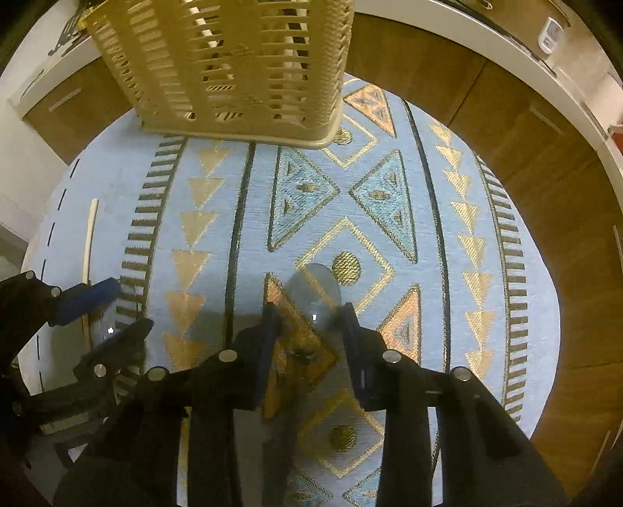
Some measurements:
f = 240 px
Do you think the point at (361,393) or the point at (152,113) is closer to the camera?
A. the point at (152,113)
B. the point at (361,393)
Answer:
B.
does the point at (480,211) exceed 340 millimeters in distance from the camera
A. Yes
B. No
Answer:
B.
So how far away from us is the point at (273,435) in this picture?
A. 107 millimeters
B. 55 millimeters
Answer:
A.
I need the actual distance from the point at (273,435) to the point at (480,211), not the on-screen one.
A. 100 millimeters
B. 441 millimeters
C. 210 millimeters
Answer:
C.
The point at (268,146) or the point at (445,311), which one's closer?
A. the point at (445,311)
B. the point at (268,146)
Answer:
A.
